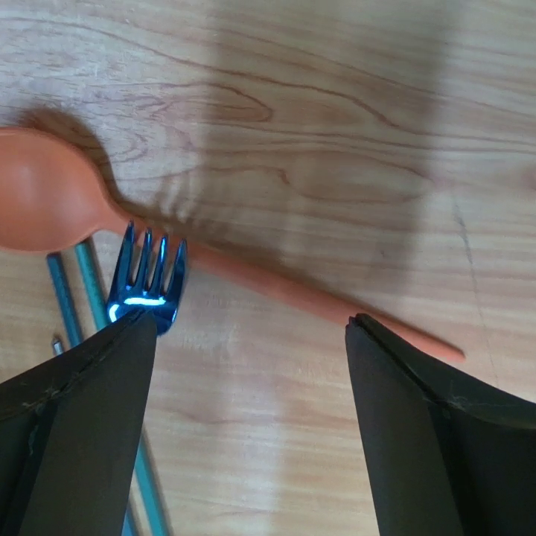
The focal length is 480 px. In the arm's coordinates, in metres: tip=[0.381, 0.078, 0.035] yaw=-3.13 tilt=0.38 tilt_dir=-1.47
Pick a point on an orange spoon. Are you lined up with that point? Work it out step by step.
Orange spoon: at (22, 192)
Where the gripper would land: (250, 293)
Error right in the picture ≈ -0.066 m
Error up in the picture ≈ 0.040 m
Picture right, in the arm's axes = (cos(yaw), sin(yaw)) = (cos(-3.13), sin(-3.13)) = (-1.000, -0.012)
Picture up, in the arm's axes = (-sin(yaw), cos(yaw)) = (0.012, -1.000)
Move = error right · picture right + error up · picture up = -0.066 · (-1.000, -0.012) + 0.040 · (0.012, -1.000) = (0.066, -0.039) m
Target = tip + move = (0.381, 0.078) + (0.066, -0.039) = (0.447, 0.039) m
Length of the move = √(0.066² + (-0.039)²) = 0.077 m
Lined up (within 0.02 m)? 0.077 ≥ 0.02, so no
